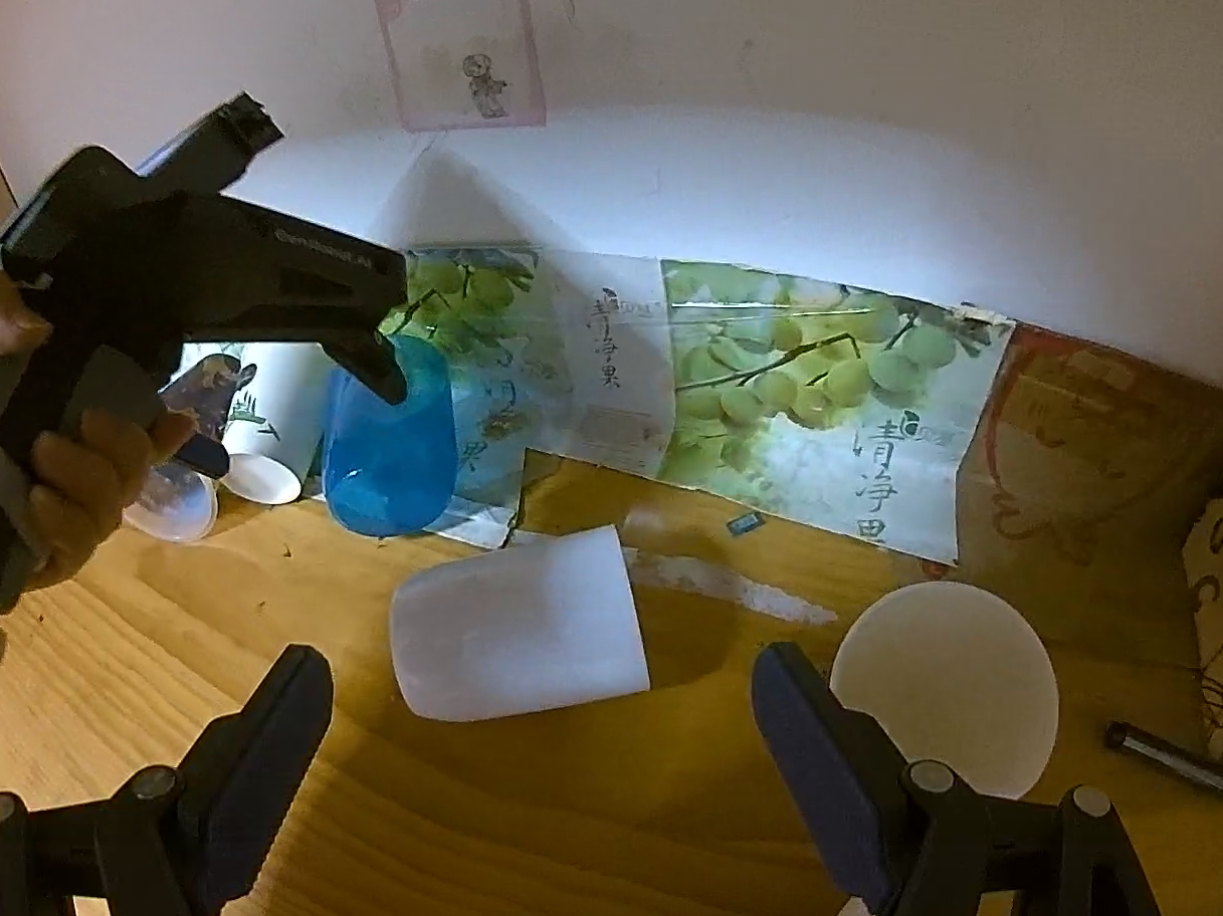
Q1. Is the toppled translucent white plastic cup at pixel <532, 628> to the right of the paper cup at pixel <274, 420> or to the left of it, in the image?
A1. right

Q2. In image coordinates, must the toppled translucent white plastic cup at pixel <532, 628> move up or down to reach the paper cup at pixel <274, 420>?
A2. up

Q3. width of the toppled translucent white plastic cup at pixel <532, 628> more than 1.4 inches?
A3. yes

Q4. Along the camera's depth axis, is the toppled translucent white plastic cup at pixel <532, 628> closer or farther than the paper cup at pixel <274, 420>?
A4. closer

